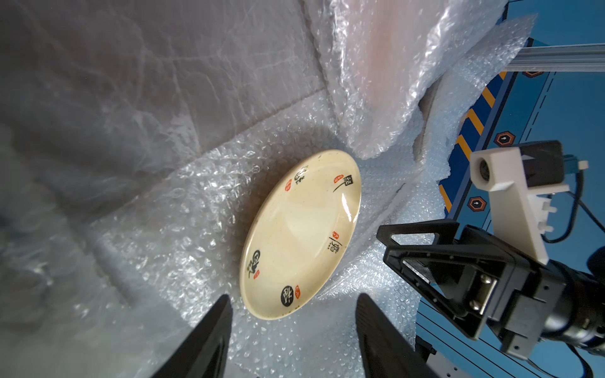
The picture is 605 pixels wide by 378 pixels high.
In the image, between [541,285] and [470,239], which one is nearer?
[541,285]

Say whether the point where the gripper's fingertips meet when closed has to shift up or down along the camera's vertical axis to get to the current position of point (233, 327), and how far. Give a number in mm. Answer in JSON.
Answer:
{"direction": "down", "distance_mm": 66}

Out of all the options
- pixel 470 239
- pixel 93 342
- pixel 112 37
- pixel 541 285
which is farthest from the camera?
pixel 470 239

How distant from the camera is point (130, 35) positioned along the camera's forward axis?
8.4 centimetres

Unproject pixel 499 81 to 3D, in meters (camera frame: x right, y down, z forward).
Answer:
(0.634, -0.305, 0.657)

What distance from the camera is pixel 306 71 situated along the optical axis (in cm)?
15.2

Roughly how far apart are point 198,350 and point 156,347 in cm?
10.9

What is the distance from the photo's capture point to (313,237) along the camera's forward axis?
0.228 m

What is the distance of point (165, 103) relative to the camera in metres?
0.099

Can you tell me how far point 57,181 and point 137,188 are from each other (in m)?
0.026

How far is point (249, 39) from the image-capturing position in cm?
11.7

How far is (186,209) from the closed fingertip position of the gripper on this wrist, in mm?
78

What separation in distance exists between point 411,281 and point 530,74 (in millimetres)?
815

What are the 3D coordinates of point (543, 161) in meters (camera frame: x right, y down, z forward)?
(0.192, -0.018, 0.164)

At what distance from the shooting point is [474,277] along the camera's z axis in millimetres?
168

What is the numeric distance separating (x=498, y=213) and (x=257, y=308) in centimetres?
23.4

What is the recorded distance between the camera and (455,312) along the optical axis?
0.558 ft

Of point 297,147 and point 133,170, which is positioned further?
point 297,147

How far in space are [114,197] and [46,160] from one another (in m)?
0.024

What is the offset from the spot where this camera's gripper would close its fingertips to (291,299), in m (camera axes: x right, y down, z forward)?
(-0.004, 0.055, 0.115)

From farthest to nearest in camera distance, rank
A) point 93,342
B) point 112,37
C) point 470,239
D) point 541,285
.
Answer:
point 470,239
point 541,285
point 93,342
point 112,37

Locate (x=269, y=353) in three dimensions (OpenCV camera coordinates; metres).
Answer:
(-0.030, 0.183, 0.247)

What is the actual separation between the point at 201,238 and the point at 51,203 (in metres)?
0.068

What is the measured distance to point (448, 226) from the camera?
223mm

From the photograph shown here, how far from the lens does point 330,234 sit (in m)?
0.243

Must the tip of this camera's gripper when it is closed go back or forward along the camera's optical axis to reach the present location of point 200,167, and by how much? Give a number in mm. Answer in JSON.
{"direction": "forward", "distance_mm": 25}

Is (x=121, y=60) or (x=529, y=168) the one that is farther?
(x=529, y=168)
